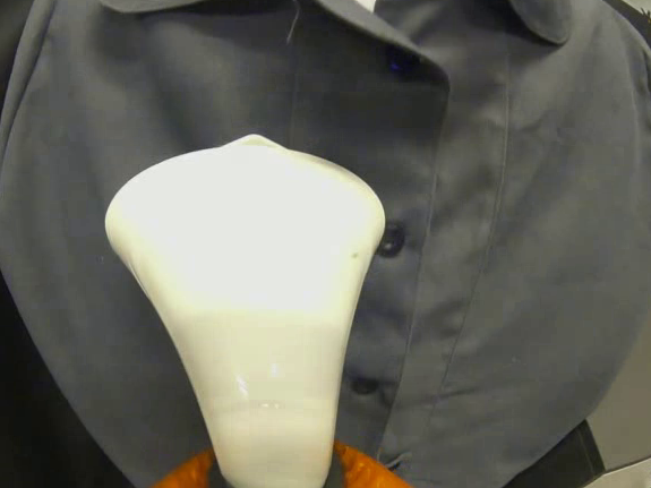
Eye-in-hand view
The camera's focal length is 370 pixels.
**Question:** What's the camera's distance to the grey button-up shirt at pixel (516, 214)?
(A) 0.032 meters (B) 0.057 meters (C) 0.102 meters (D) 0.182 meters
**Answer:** (D) 0.182 meters

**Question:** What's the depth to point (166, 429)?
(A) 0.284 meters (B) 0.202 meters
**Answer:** (B) 0.202 meters

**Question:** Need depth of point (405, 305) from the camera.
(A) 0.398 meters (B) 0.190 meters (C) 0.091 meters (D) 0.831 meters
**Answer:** (B) 0.190 meters

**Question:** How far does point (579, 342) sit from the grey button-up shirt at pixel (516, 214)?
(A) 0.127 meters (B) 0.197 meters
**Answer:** (A) 0.127 meters

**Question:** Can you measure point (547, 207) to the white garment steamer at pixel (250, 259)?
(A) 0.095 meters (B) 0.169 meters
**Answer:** (B) 0.169 meters

